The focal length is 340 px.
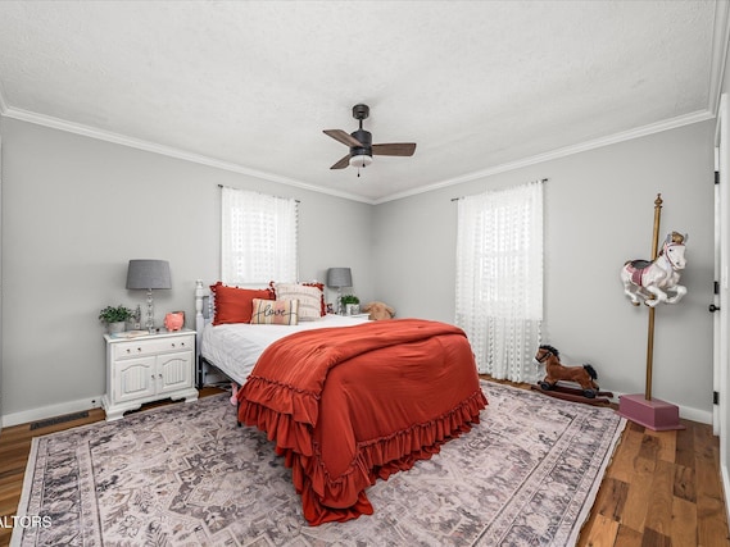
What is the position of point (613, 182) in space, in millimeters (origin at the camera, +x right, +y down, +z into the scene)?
(2425, -893, 3513)

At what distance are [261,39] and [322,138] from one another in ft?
4.65

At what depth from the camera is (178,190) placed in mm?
3646

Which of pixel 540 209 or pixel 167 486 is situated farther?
pixel 540 209

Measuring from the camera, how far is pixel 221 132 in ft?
10.5

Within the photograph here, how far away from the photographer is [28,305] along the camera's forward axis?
9.05ft

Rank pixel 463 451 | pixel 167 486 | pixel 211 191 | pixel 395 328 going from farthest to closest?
pixel 211 191
pixel 395 328
pixel 463 451
pixel 167 486

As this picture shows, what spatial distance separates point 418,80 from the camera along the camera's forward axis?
2.42 m

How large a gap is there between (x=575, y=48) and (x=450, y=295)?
3.11 m

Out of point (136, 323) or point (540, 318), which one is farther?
point (540, 318)

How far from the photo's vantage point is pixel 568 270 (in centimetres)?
379

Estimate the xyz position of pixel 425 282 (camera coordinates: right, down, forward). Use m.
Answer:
(0.86, 0.13, 5.09)

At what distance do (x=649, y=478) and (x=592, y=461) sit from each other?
28 centimetres

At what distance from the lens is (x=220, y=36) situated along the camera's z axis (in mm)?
1949

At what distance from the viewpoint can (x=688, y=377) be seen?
10.2ft

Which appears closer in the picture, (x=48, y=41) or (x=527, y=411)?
(x=48, y=41)

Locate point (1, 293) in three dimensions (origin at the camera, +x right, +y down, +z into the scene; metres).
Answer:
(-2.97, 0.17, 2.64)

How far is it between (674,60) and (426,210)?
119 inches

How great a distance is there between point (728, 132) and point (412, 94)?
6.03 feet

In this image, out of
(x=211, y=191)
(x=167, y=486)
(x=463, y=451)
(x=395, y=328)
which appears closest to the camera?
(x=167, y=486)

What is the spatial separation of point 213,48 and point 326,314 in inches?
121

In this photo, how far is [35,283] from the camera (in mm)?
2785

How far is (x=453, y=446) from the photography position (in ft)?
8.11
